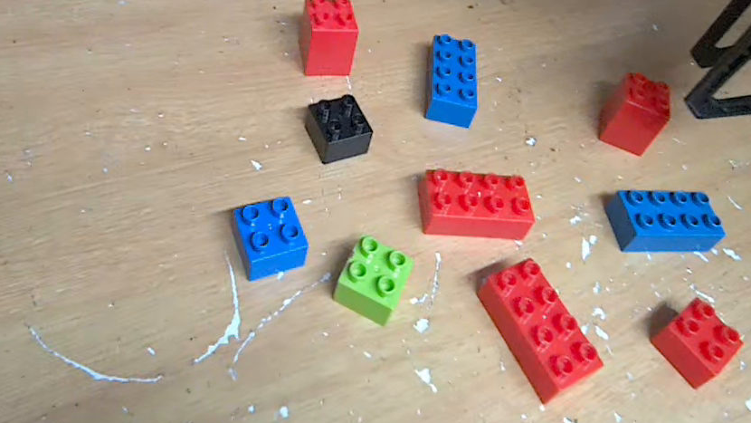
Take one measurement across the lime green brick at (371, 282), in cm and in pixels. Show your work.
True span ≈ 3.6 cm
Opposite edges: (356, 312), (390, 247)
Span in the image = √((390 − 356)² + (312 − 247)²) = 73 px
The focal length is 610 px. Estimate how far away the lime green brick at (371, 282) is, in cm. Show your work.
Depth = focal length × true span ÷ span in the image = 610 × 3.6 ÷ 73 = 30.1 cm
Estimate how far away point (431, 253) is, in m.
0.354
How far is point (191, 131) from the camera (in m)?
0.371
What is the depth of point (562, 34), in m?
0.502
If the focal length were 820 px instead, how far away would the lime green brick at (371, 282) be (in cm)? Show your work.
Depth = focal length × true span ÷ span in the image = 820 × 3.6 ÷ 73 = 40.4 cm
